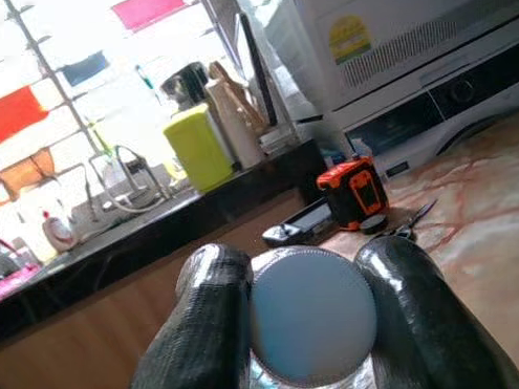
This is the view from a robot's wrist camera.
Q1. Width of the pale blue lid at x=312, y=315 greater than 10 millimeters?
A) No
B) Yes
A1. B)

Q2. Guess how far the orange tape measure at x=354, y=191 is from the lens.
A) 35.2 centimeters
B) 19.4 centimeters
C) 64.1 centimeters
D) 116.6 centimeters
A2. C)

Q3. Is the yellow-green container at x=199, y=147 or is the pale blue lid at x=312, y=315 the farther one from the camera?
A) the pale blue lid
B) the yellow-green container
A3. B)

